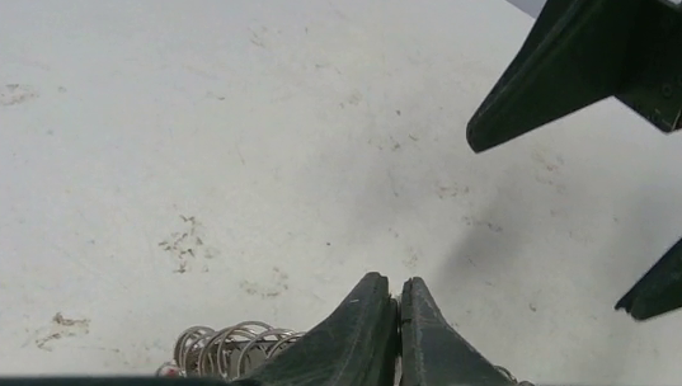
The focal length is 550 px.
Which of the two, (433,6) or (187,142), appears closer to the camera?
(187,142)

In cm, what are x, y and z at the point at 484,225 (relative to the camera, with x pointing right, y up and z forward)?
(9.9, -2.2, 36.7)

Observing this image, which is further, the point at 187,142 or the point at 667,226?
the point at 667,226

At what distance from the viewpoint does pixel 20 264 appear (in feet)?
0.895

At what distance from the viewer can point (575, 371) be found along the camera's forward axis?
29.9 centimetres

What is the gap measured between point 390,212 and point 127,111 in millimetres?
174

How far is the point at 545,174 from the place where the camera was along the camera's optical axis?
1.395 ft

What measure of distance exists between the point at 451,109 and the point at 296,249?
0.683 feet

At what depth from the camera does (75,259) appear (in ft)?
0.920

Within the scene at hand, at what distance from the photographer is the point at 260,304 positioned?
28.6 cm

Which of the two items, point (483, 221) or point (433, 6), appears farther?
point (433, 6)

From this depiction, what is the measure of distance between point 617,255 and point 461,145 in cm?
14.4

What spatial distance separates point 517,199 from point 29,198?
30.2cm

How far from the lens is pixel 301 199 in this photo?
0.343 m

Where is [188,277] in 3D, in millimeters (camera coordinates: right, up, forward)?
(-75, -43, 287)

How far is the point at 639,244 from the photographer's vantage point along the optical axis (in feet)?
1.294

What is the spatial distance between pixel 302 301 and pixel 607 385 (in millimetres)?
183

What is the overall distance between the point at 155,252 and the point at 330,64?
0.751ft

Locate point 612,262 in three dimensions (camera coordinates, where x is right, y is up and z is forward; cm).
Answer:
(19.6, -5.0, 37.3)

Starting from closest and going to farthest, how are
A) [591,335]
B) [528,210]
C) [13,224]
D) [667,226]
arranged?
[13,224]
[591,335]
[528,210]
[667,226]

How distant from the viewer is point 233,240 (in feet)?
1.015

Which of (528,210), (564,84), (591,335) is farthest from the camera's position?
(528,210)

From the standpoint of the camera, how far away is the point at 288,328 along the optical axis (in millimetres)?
280
